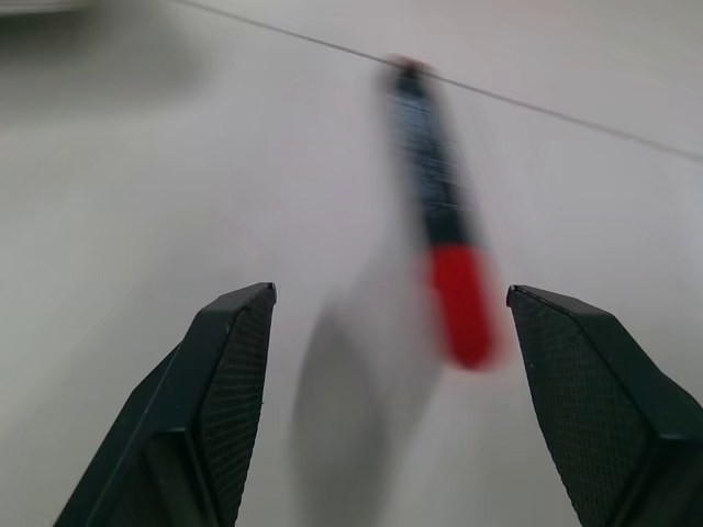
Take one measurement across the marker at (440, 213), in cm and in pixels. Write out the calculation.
True span ~ 1.4 cm
Opposite edges: (420, 218), (461, 208)
Apparent span = sqrt((461 - 420)**2 + (218 - 208)**2) = 42 px
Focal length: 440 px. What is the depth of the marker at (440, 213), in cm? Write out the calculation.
Depth = focal length * true span / apparent span = 440 * 1.4 / 42 = 14.7 cm
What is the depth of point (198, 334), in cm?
7.1
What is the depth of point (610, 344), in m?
0.069
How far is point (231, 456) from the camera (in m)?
0.070
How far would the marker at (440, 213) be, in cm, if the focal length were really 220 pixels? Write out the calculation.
Depth = focal length * true span / apparent span = 220 * 1.4 / 42 = 7.3 cm
